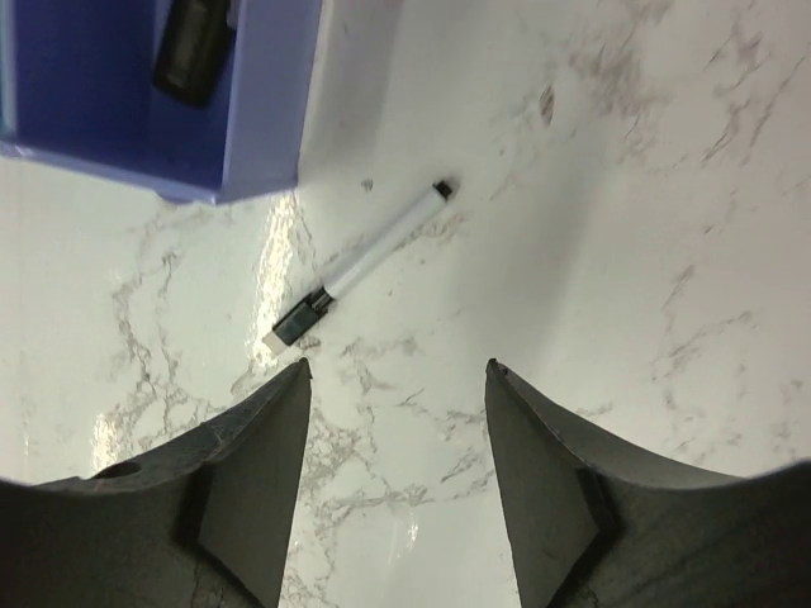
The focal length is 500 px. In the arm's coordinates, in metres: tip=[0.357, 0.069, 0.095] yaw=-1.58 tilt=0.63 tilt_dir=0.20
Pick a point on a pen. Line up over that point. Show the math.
Pen: at (317, 303)
Going straight down, the gripper lands at: (425, 306)
Offset right in the picture ≈ -0.049 m
Offset up in the picture ≈ 0.002 m
Picture right, in the arm's axes = (cos(yaw), sin(yaw)) = (cos(-1.58), sin(-1.58)) = (-0.009, -1.000)
Picture up, in the arm's axes = (-sin(yaw), cos(yaw)) = (1.000, -0.009)
Move = offset right · picture right + offset up · picture up = -0.049 · (-0.009, -1.000) + 0.002 · (1.000, -0.009) = (0.002, 0.049) m
Goal = tip + move = (0.357, 0.069) + (0.002, 0.049) = (0.359, 0.118) m
Length of the move = √(0.002² + 0.049²) = 0.049 m
Already lined up (within 0.02 m)? 0.049 ≥ 0.02, so no
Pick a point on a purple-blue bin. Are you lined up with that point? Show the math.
Purple-blue bin: at (83, 108)
Going straight down, the gripper lands at: (425, 306)
Offset right in the picture ≈ -0.121 m
Offset up in the picture ≈ 0.083 m
Picture right, in the arm's axes = (cos(yaw), sin(yaw)) = (cos(-1.58), sin(-1.58)) = (-0.009, -1.000)
Picture up, in the arm's axes = (-sin(yaw), cos(yaw)) = (1.000, -0.009)
Move = offset right · picture right + offset up · picture up = -0.121 · (-0.009, -1.000) + 0.083 · (1.000, -0.009) = (0.084, 0.120) m
Goal = tip + move = (0.357, 0.069) + (0.084, 0.120) = (0.441, 0.189) m
Length of the move = √(0.084² + 0.120²) = 0.146 m
Lined up (within 0.02 m)? 0.146 ≥ 0.02, so no
